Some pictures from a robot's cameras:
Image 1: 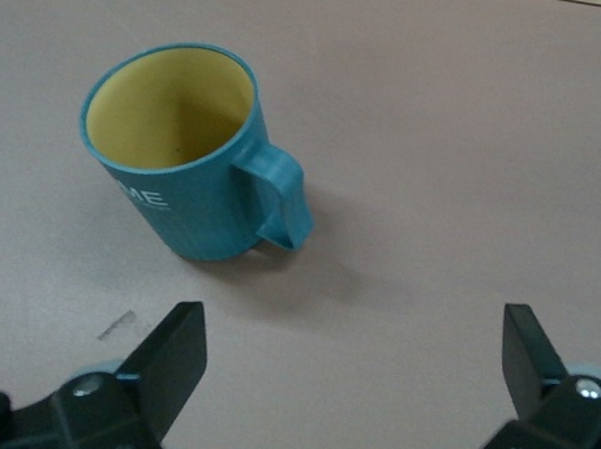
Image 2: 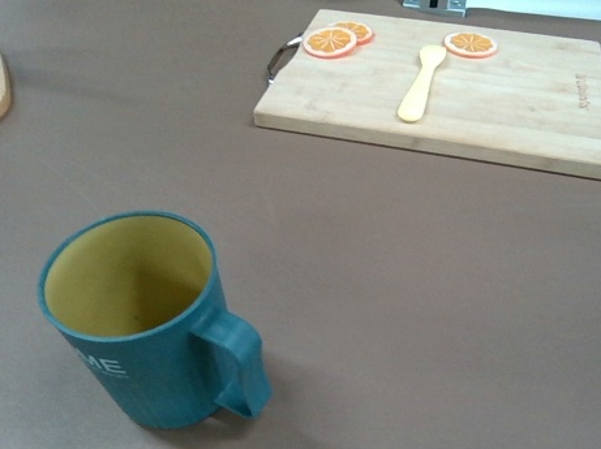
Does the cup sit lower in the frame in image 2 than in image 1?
yes

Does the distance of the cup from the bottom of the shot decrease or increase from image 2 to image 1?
increase

